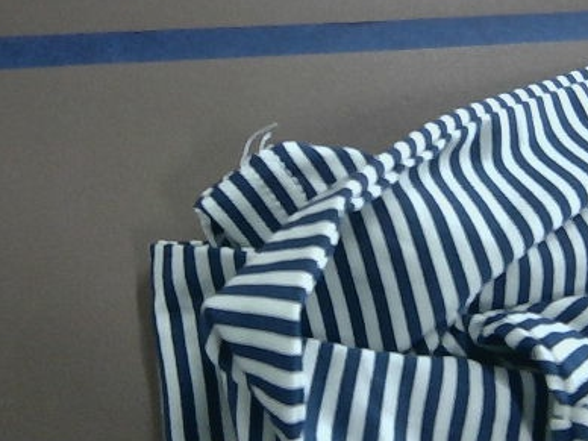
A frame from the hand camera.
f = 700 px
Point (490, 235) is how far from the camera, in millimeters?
175
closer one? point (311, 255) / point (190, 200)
point (311, 255)
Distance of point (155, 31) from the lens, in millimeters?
205
